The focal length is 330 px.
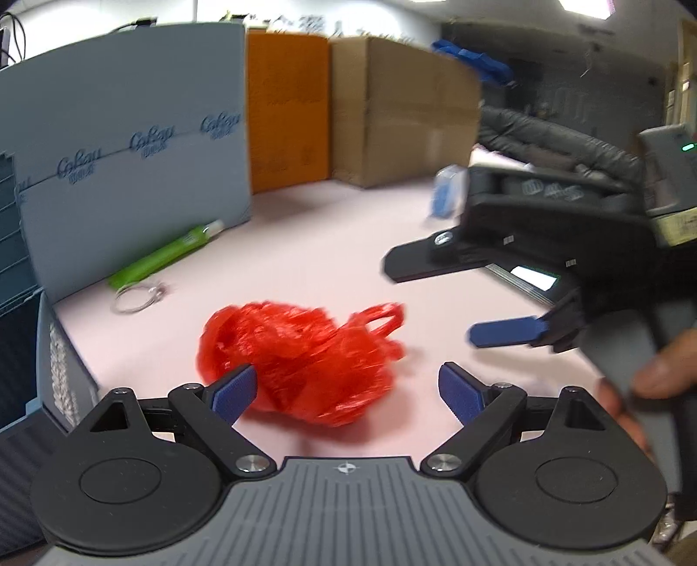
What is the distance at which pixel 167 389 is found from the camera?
19.3cm

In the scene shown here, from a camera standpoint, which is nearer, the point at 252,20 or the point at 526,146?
the point at 526,146

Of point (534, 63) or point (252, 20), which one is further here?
point (534, 63)

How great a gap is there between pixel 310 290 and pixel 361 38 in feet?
1.341

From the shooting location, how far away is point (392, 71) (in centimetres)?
44.5

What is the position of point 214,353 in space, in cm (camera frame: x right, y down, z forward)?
(-7.1, 3.3, 16.3)

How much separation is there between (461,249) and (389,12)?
5.634 metres

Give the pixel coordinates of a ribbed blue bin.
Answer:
(21,348)

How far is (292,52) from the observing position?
416mm

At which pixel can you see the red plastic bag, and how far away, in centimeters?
(304, 356), 15.5 centimeters

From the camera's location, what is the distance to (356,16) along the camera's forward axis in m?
3.430

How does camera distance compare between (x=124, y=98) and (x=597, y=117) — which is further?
(x=597, y=117)

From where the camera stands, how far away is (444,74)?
1.733 feet

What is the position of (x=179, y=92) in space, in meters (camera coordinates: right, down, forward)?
(-0.179, -0.214, 0.266)

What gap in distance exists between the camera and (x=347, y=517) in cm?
4.6

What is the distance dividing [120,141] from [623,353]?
16.43 inches

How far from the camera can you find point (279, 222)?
418 mm

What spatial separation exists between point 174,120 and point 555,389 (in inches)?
17.14

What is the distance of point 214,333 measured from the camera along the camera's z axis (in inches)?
6.44
